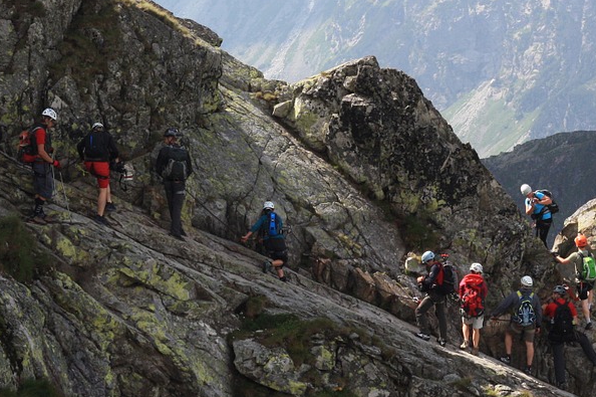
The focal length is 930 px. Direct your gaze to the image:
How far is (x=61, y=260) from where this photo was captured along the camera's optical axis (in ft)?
90.6

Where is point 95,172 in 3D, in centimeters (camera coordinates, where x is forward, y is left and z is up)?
(3055, 667, 87)

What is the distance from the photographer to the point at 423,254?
3761cm

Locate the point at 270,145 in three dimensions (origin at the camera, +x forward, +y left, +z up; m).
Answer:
(41.09, 1.23, 2.38)

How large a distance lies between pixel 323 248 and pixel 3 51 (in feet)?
48.4

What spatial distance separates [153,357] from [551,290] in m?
23.1

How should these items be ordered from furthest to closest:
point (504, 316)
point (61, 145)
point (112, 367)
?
point (504, 316), point (61, 145), point (112, 367)

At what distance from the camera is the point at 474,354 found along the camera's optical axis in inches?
1390

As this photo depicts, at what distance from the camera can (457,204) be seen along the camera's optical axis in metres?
43.4

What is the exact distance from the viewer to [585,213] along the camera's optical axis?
4959cm

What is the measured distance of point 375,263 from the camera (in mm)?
39582

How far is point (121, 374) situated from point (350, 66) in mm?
22736

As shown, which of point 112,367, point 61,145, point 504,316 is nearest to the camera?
point 112,367

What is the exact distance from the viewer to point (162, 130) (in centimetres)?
3681

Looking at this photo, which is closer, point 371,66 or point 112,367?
point 112,367

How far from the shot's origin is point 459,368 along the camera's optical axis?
31.9 metres

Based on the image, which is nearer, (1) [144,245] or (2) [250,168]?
(1) [144,245]

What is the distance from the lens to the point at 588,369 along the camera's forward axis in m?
39.8

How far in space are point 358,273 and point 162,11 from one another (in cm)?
1404

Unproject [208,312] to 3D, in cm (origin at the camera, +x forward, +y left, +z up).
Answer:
(2922, 280, -351)

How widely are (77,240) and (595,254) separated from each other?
89.6 ft

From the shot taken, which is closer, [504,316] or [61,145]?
[61,145]

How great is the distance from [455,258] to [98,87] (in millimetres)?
17596
